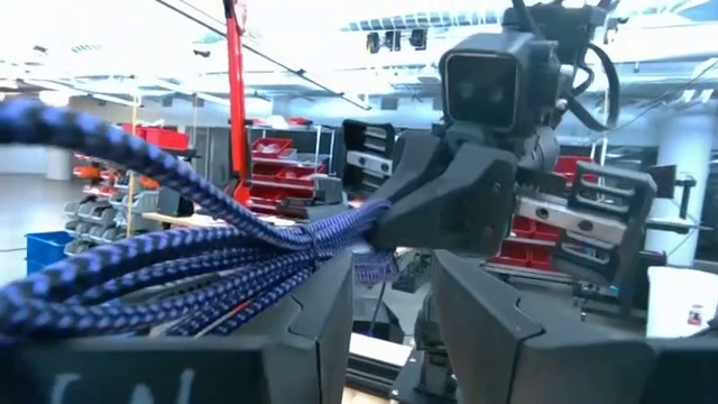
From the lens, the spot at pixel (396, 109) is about 482 cm away.
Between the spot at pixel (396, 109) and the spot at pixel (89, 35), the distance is 357 cm.
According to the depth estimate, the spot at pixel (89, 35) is 386 cm from the camera.
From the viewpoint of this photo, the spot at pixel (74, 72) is 428 cm away.
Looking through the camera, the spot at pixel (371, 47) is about 419 cm away.
